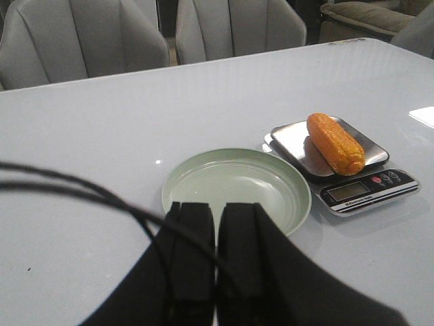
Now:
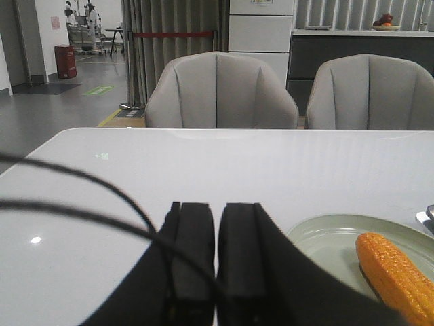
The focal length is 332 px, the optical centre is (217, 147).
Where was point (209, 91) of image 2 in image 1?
[68, 32]
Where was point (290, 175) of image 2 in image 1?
[166, 119]
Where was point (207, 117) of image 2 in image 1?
[74, 62]
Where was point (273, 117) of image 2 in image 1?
[144, 53]
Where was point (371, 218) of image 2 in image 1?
[232, 149]
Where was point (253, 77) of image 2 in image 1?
[115, 10]
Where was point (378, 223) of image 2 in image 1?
[238, 151]
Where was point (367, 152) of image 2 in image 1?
[230, 81]
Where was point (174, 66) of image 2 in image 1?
[18, 8]
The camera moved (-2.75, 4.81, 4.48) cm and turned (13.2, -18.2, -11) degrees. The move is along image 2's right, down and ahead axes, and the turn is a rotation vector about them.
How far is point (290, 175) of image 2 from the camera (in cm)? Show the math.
Same point in image 1: (166, 119)
Lens distortion: small
With the camera's turn undone = (166, 119) rotated by (-13.2, 18.2, 11) degrees = (271, 197)
Shift in y = 197 − 175 = 22 px
Pixels from centre = 197 − 147 = 50 px
Depth = (focal length × move down − pixels from centre × move ahead) / shift = (332 × 4.81 − 50 × 4.48) / 22 = (1596.92 − 224) / 22 = 1372.92 / 22 = 62.4 cm
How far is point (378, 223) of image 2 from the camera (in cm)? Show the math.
Same point in image 1: (238, 151)
Lens distortion: small
With the camera's turn undone = (238, 151) rotated by (-13.2, 18.2, 11) degrees = (343, 248)
Shift in x = 343 − 378 = -35 px
Pixels from centre = 343 − 217 = 126 px
Depth = (focal length × move right − pixels from centre × move ahead) / shift = (332 × (-2.75) − 126 × 4.48) / (-35) = (-913 − 564.48) / (-35) = -1477.48 / (-35) = 42.2 cm
